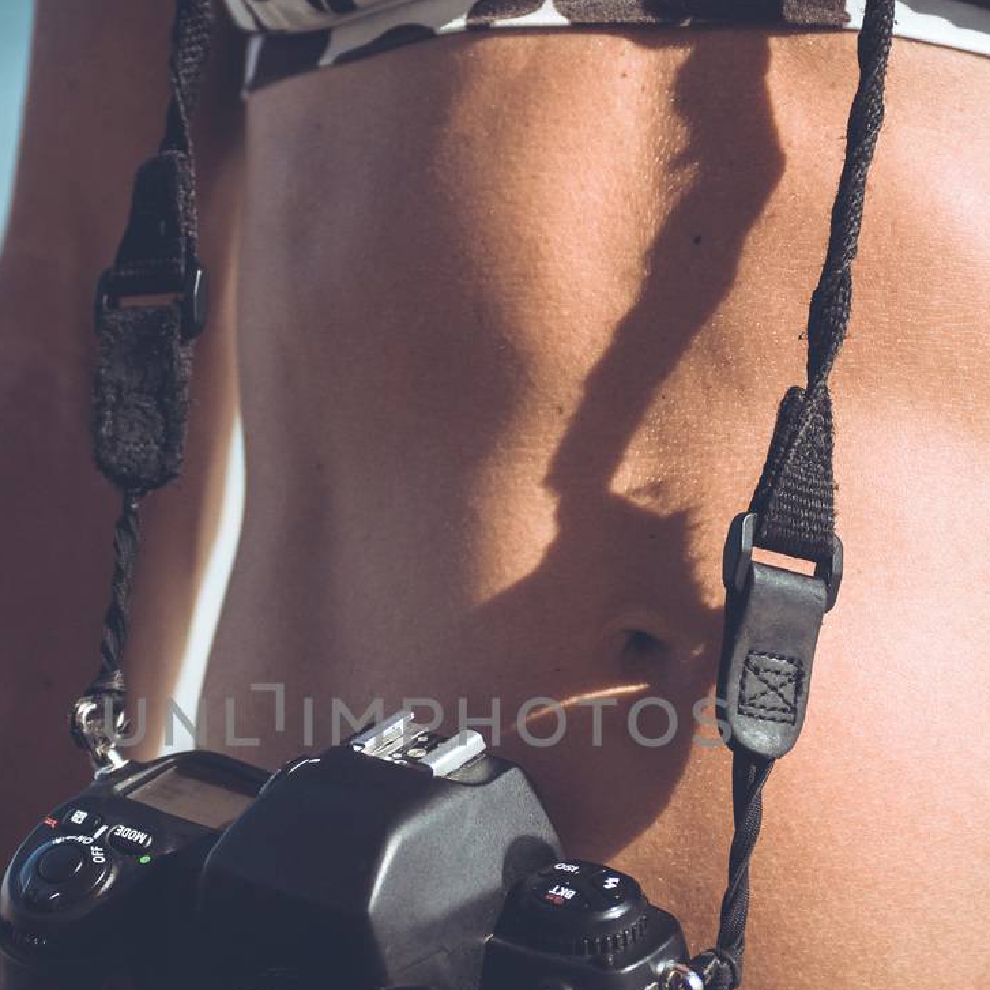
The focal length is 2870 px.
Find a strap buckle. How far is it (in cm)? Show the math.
Location: (770, 639)
Endpoints: (757, 515), (761, 759)
Apparent size = sqrt((761 - 757)^2 + (759 - 515)^2) = 244 px
True size ≈ 4.9 cm
Distance = focal length * true size / apparent size = 2870 * 4.9 / 244 = 57.6 cm
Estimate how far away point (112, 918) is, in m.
0.59
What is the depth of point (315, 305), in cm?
65.9
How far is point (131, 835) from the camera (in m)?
0.60
